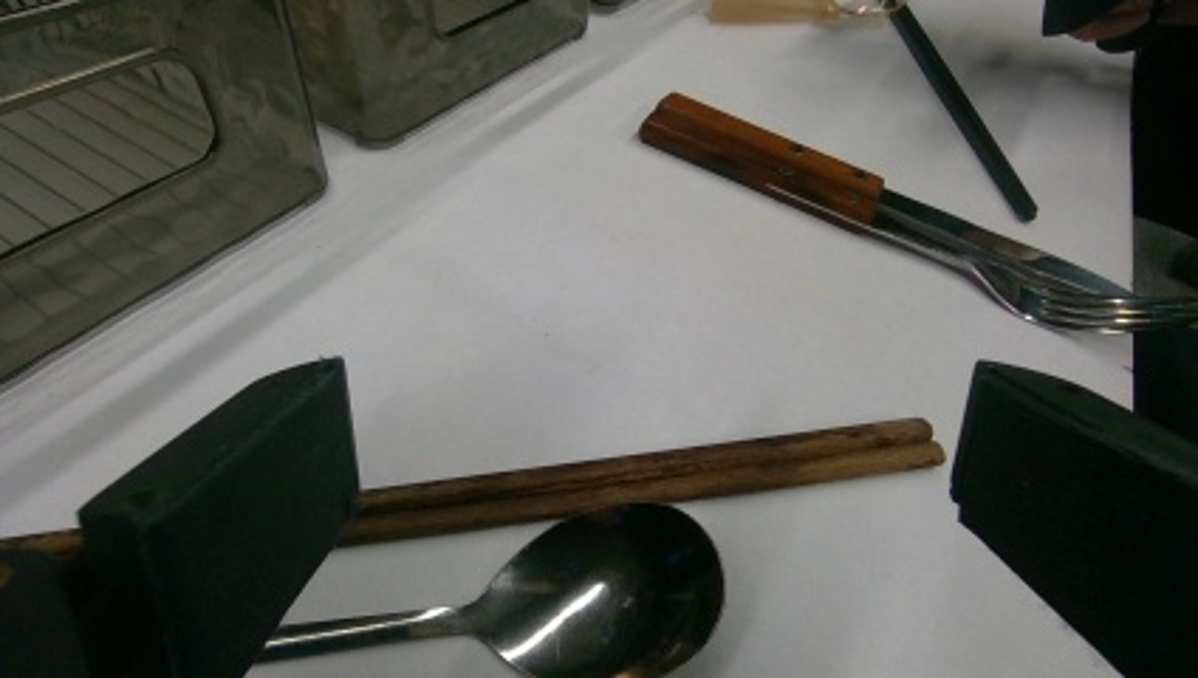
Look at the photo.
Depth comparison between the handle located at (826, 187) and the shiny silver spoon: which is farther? the handle
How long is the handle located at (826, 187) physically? around 9.6 centimeters
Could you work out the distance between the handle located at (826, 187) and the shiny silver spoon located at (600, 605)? around 17.9 centimeters
